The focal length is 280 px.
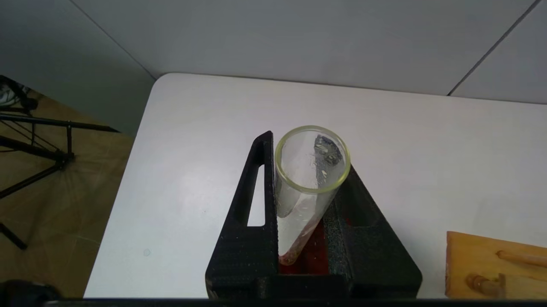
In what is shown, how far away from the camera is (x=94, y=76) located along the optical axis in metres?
0.493

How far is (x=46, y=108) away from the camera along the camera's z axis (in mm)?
1446

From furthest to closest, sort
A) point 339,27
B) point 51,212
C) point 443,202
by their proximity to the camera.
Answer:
point 51,212, point 443,202, point 339,27

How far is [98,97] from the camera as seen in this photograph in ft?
2.019

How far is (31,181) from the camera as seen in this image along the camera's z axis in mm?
1179

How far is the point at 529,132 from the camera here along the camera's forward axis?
0.994ft

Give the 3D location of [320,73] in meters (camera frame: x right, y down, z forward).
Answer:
(0.061, -0.095, 0.336)

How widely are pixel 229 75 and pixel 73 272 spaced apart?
1245 mm

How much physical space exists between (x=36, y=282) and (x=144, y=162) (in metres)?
1.260

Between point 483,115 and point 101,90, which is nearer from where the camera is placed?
point 483,115

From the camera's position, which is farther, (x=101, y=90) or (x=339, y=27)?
(x=101, y=90)

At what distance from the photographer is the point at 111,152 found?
1307 millimetres

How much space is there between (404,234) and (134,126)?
0.788 m

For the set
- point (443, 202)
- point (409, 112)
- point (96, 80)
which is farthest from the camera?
point (96, 80)

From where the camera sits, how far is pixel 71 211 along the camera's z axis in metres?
1.240

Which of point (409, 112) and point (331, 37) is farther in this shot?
point (409, 112)

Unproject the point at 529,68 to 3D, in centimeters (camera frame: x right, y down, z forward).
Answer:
(24.4, -7.8, 25.8)

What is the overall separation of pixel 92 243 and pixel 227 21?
49.86 inches

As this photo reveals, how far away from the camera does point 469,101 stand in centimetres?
32.4

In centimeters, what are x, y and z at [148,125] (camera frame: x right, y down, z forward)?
(-17.3, -3.7, 38.7)

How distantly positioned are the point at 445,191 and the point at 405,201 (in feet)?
0.142

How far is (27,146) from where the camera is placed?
1.144m

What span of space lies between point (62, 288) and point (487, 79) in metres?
1.525
